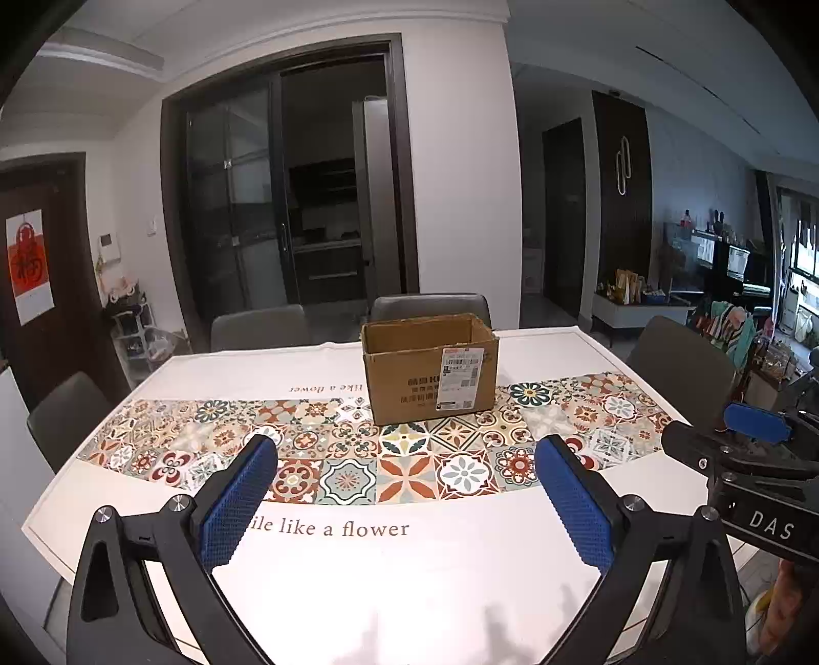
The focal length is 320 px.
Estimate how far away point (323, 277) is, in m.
3.55
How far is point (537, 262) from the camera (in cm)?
355.6
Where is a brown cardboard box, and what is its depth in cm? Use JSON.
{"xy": [402, 352], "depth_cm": 50.8}
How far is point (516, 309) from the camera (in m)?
1.75
